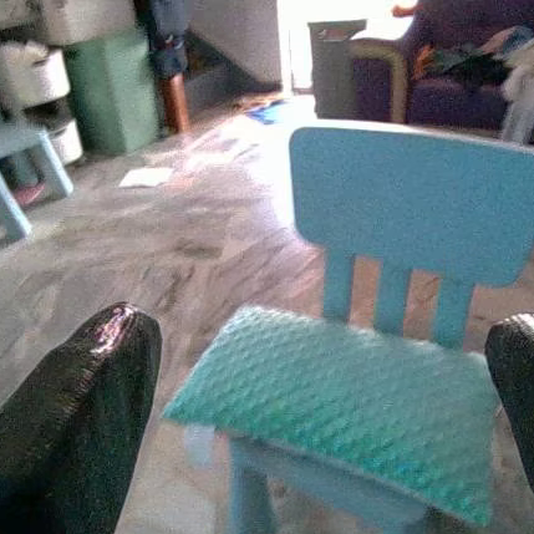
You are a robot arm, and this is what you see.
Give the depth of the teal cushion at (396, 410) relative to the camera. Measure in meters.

0.630 meters.

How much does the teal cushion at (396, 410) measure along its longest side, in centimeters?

39.5 centimeters.

